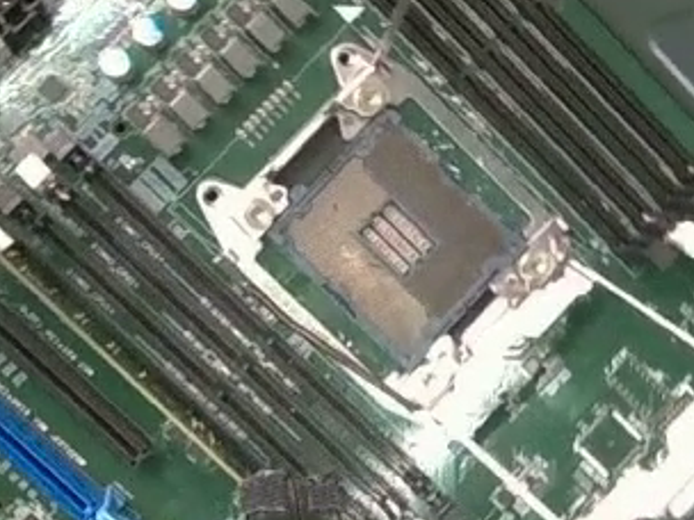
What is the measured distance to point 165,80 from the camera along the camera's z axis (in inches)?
9.96

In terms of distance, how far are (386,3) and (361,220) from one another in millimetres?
63

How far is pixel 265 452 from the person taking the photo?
263 mm

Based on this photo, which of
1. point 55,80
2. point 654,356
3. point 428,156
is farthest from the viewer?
point 654,356

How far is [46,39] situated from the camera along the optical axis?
24.7cm

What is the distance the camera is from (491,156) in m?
0.272

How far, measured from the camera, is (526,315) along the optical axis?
0.269 meters

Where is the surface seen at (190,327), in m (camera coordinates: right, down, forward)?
(-0.045, 0.019, 0.256)

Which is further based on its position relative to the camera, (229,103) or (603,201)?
(603,201)

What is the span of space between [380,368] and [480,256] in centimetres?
4.5

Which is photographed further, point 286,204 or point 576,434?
point 576,434

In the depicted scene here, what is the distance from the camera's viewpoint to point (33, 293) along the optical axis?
0.249m

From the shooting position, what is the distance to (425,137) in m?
0.268

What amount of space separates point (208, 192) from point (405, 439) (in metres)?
0.093

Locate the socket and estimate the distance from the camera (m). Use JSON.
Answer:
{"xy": [414, 236], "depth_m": 0.269}

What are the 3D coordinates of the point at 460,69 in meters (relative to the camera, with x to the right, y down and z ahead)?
(0.033, -0.056, 0.265)

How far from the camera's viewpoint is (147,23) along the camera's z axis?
244mm
